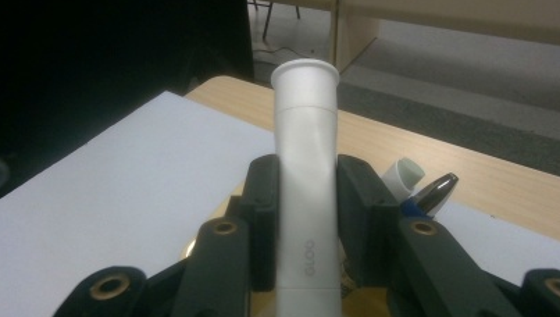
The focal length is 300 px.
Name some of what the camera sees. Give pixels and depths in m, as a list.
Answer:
- white glue stick (306, 193): 0.086 m

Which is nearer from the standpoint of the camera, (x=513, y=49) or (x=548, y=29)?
(x=548, y=29)

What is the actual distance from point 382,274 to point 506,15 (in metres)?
1.43

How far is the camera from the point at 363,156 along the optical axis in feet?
1.09

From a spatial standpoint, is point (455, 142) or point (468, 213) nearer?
point (468, 213)

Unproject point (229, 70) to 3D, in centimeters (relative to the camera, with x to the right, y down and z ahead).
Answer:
(-19.8, -35.0, 119.6)

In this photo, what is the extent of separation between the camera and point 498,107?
1.39 metres

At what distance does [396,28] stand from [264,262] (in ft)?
7.63

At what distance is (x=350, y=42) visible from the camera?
1668 millimetres

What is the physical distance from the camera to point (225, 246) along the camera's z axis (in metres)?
0.06

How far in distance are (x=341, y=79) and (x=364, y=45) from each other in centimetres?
37.5

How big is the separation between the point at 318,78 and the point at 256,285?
0.06 m

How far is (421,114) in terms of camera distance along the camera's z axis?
55.00 inches

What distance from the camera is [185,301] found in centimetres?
4.9

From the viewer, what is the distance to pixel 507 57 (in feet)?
5.55

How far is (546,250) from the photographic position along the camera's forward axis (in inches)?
8.68

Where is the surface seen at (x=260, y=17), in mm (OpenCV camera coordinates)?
(-147, -1070, 2284)

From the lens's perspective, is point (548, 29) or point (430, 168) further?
point (548, 29)
